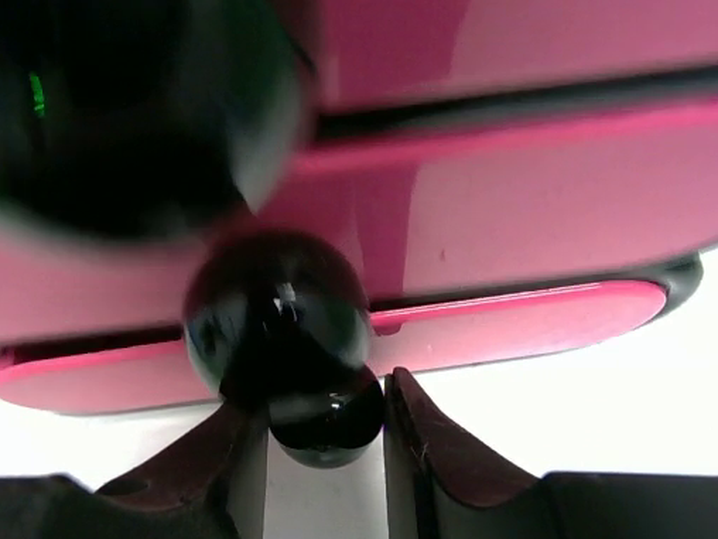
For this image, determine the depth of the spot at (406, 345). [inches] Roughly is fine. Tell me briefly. Close to 6 inches.
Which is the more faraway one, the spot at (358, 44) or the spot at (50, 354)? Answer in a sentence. The spot at (50, 354), it's more distant.
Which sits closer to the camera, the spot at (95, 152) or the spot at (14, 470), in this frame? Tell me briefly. Closer: the spot at (95, 152)
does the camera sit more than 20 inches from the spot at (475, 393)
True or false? false
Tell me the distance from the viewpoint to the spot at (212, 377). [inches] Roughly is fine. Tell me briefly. Looks like 4 inches.
